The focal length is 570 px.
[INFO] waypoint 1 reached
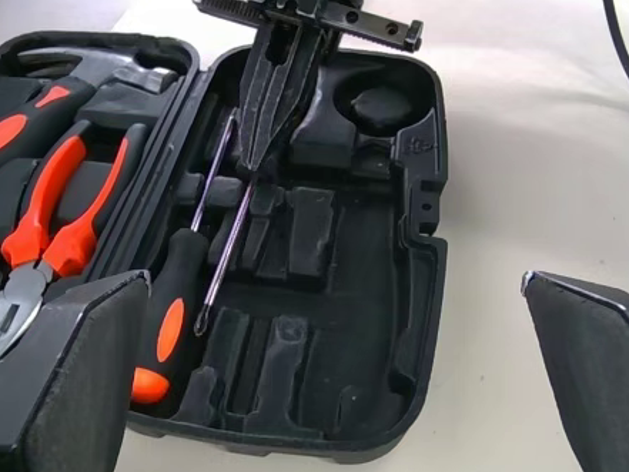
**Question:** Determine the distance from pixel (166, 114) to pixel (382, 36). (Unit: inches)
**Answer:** 5.0 in

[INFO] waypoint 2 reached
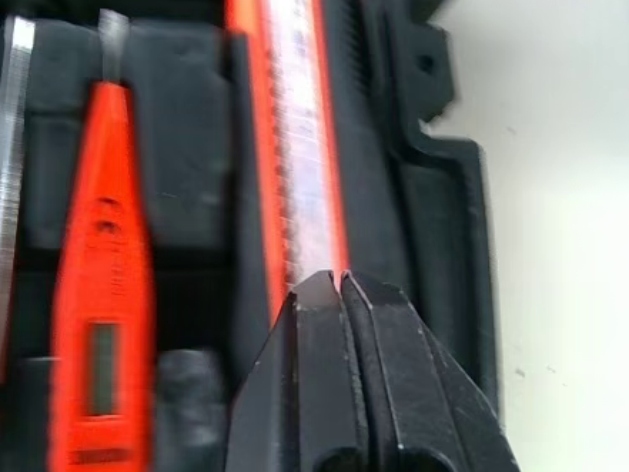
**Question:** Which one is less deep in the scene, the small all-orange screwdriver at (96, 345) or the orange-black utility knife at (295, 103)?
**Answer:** The small all-orange screwdriver

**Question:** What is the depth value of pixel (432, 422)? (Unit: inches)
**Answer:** 2.4 in

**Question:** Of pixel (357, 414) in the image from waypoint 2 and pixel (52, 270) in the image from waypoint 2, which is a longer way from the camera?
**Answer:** Pixel (52, 270) in the image from waypoint 2

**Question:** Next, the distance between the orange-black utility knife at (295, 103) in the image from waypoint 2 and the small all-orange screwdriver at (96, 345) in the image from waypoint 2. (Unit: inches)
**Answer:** 2.4 in

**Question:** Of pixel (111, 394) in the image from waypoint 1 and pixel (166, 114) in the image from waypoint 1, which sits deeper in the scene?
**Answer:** Pixel (166, 114) in the image from waypoint 1

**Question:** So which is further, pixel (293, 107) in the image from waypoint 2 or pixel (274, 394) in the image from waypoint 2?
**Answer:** Pixel (293, 107) in the image from waypoint 2

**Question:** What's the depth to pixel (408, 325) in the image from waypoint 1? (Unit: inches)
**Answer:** 9.1 in

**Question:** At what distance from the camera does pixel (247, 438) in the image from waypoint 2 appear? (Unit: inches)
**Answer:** 2.4 in

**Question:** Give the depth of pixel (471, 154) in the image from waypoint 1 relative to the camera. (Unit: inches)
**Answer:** 13.0 in

